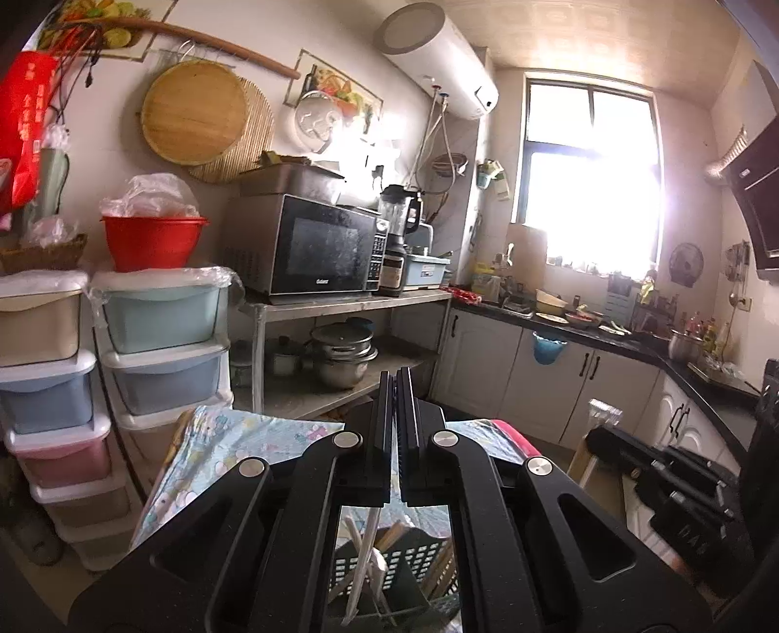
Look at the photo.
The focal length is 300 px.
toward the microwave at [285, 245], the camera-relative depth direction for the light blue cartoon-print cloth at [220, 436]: farther
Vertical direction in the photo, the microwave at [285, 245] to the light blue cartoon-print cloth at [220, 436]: down.
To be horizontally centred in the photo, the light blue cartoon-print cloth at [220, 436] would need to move right.
